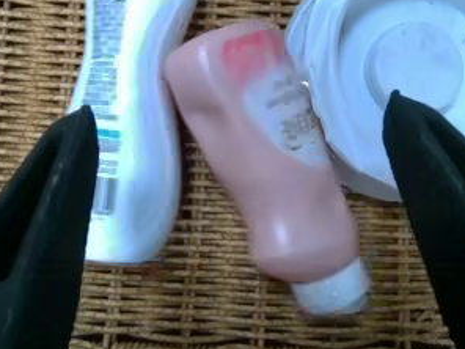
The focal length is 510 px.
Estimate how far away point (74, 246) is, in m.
0.098
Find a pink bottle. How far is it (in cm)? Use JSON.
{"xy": [275, 168], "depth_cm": 17.3}
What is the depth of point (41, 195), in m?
0.093
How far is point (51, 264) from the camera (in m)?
0.084
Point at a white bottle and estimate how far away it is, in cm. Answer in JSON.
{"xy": [131, 90], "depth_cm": 17.5}
